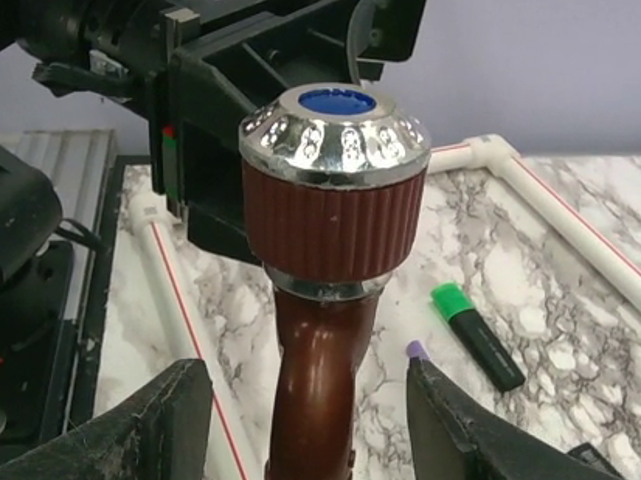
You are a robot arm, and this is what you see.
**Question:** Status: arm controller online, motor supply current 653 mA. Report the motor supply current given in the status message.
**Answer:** The motor supply current is 653 mA.

**Question:** Compare the depth of the point at (328,230) and pixel (540,170); which is closer to the camera?
**Answer:** the point at (328,230)

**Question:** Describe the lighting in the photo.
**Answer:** Bright indoor light with shiny reflections

**Question:** the depth at pixel (19,98)? Round it.
**Answer:** approximately 26 inches

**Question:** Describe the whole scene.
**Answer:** A glossy brown object with a ribbed collar and a shiny metallic top stands out in front of a white marbled surface with grey veins. Black robotic equipment fills the left side, and white bars with a red line run along the surface. Dark gripper fingers reach in from the bottom, and a few small items lie on the right.

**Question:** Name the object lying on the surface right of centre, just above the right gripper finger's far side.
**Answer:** A black marker with a green cap

